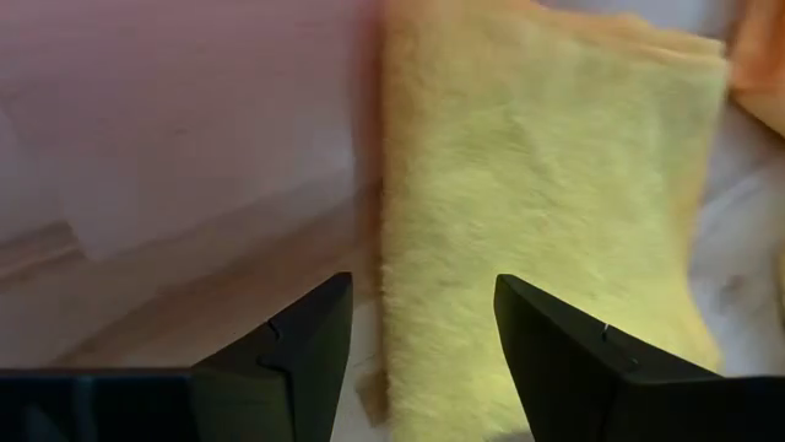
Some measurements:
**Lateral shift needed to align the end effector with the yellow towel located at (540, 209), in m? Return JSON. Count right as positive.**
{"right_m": 0.048}

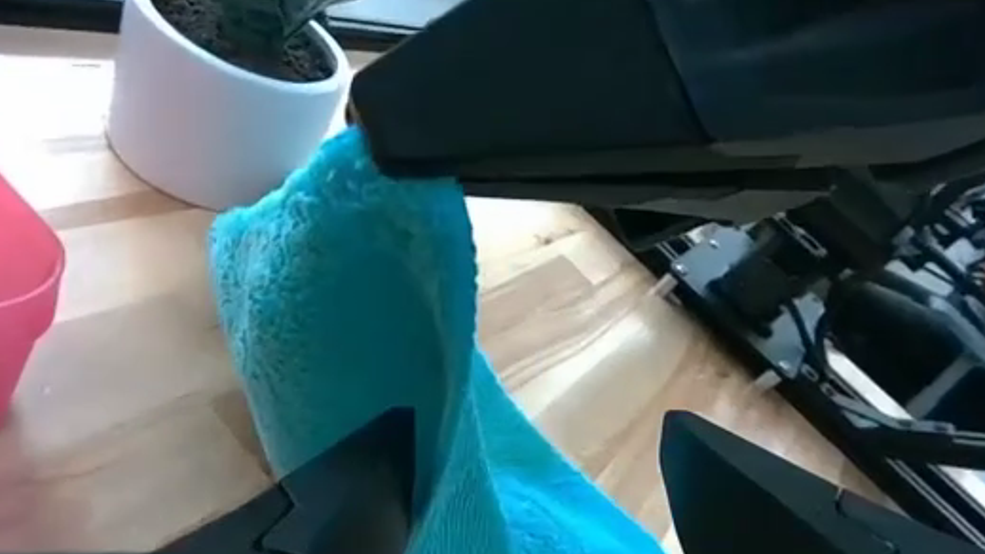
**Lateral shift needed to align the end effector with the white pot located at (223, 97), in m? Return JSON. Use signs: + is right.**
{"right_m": -0.126}

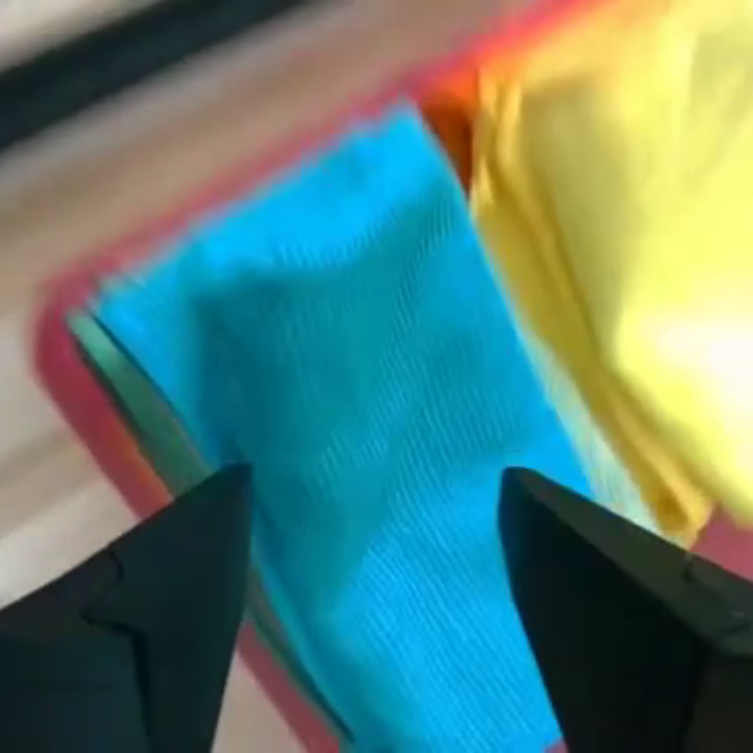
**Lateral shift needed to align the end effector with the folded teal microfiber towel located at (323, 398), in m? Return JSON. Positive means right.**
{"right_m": -0.011}

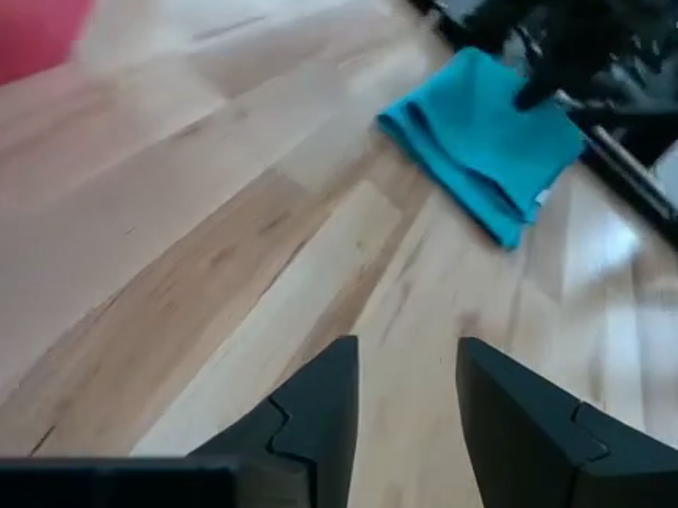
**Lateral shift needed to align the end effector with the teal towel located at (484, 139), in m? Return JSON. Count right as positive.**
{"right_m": 0.085}

